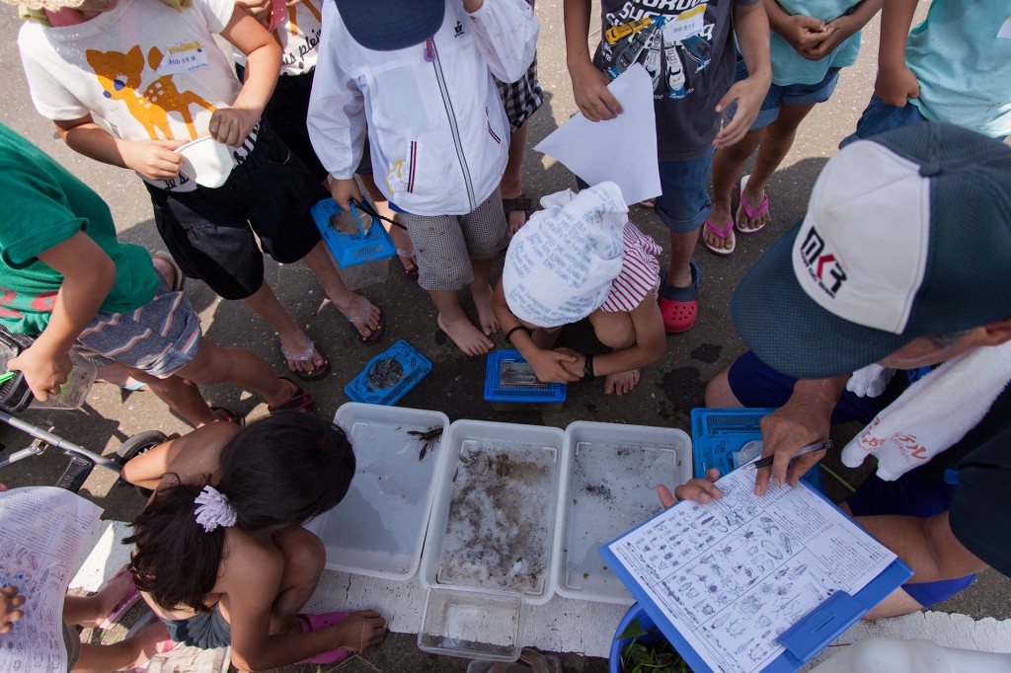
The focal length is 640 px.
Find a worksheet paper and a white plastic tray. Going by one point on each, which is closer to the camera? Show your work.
Worksheet paper: pixel (615, 140), depth ≈ 112.0 cm
White plastic tray: pixel (608, 497), depth ≈ 123.7 cm
Comparison: 112.0 < 123.7
Answer: worksheet paper
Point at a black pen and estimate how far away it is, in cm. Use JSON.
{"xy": [797, 455], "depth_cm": 96.2}
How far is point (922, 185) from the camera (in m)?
0.631
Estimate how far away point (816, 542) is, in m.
0.905
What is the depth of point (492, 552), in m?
1.204
